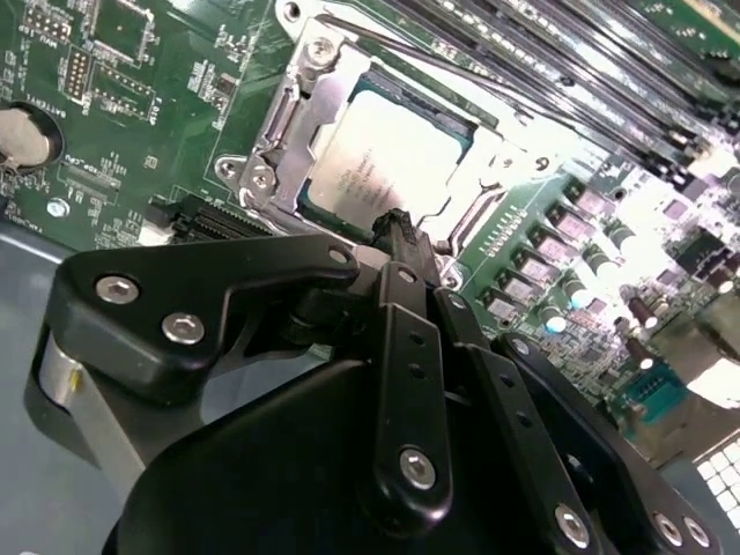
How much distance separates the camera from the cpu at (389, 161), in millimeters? 153
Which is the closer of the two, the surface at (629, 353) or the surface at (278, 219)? surface at (278, 219)
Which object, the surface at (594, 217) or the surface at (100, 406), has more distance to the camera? surface at (594, 217)
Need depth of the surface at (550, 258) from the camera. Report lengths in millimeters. 172
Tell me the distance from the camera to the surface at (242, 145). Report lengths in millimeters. 159
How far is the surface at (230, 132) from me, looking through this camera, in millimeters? 157
